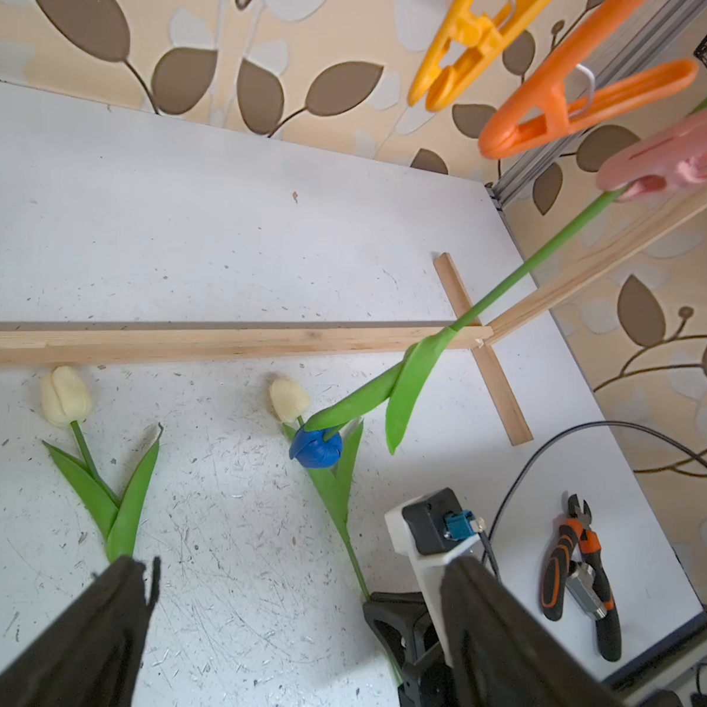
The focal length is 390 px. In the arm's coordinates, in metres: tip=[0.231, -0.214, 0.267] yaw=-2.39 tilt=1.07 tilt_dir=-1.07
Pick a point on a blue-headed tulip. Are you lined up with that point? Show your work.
Blue-headed tulip: at (314, 447)
Going straight down, the gripper lands at: (161, 598)
Gap right in the picture ≈ 0.083 m
Gap up in the picture ≈ 0.091 m
Picture right, in the arm's axes = (cos(yaw), sin(yaw)) = (cos(-2.39), sin(-2.39)) = (-0.731, -0.683)
Picture up, in the arm's axes = (-sin(yaw), cos(yaw)) = (0.683, -0.731)
Move = gap right × picture right + gap up × picture up = 0.083 × (-0.731, -0.683) + 0.091 × (0.683, -0.731) = (0.001, -0.123) m
Goal = tip + move = (0.231, -0.214) + (0.001, -0.123) = (0.232, -0.337) m
Distance to move = √(0.001² + (-0.123)²) = 0.123 m
Lined up (within 0.02 m)? 0.123 ≥ 0.02, so no
